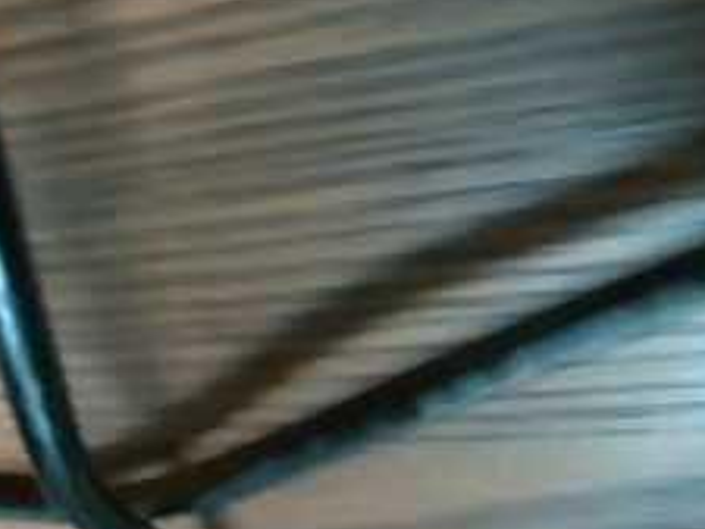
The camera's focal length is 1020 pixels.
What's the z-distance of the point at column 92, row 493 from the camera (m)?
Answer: 0.119 m
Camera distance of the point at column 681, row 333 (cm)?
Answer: 8.1 cm
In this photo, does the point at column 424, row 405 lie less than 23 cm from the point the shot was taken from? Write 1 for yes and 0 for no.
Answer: 1
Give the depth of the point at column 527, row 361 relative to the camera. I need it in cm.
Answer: 8.8 cm
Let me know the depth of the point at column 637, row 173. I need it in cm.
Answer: 7.2 cm
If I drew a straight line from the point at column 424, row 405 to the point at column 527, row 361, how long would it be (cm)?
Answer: 1.2 cm
